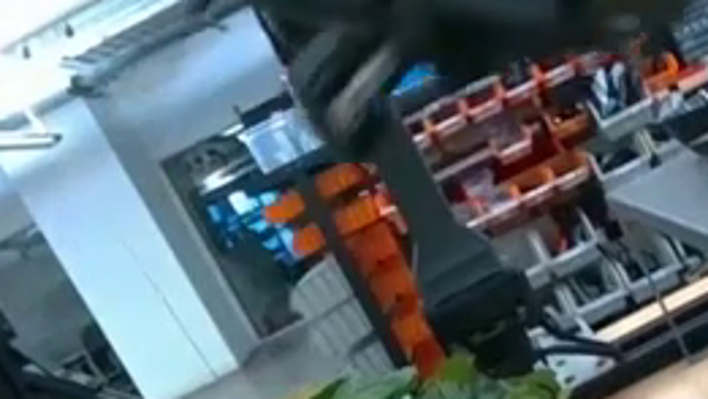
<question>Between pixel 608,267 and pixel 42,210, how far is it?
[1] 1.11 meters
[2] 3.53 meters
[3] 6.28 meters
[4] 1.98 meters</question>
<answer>[2] 3.53 meters</answer>
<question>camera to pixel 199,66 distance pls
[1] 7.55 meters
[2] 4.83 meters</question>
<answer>[2] 4.83 meters</answer>
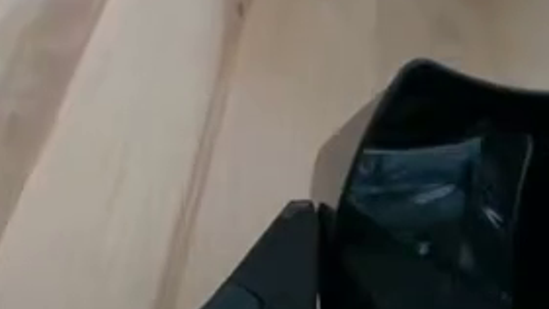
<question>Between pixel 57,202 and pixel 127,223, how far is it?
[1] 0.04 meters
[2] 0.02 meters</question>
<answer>[2] 0.02 meters</answer>
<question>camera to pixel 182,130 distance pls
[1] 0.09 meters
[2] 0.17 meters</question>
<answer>[2] 0.17 meters</answer>
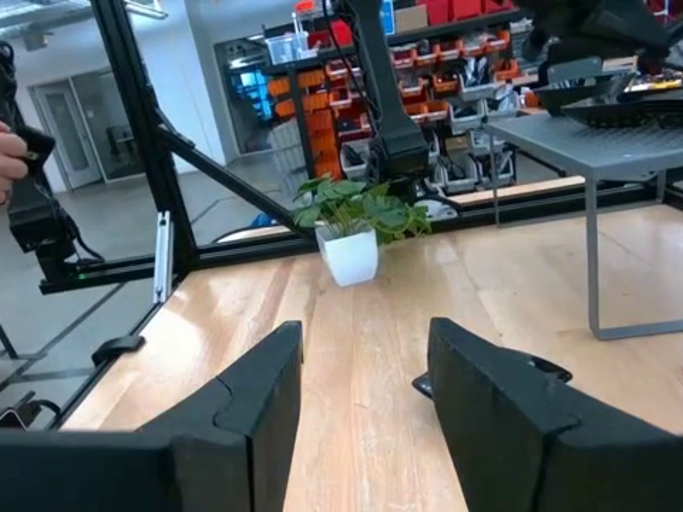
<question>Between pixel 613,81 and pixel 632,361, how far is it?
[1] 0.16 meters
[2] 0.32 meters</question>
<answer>[2] 0.32 meters</answer>
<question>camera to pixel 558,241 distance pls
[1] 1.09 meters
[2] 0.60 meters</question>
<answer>[2] 0.60 meters</answer>
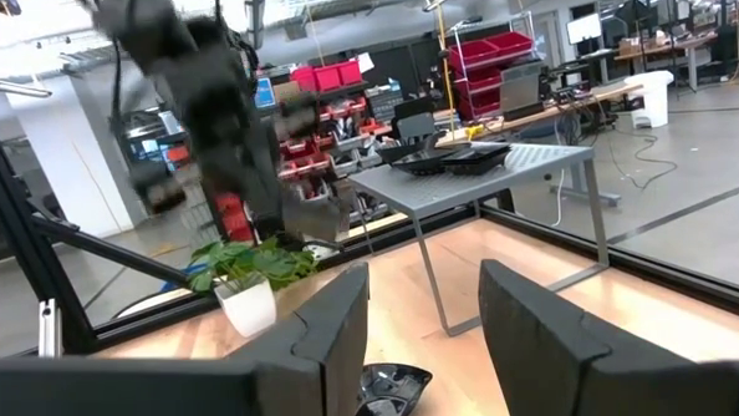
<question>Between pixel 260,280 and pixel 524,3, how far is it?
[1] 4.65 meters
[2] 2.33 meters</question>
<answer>[1] 4.65 meters</answer>
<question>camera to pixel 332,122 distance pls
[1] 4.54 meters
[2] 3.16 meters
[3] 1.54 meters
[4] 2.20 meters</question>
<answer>[4] 2.20 meters</answer>
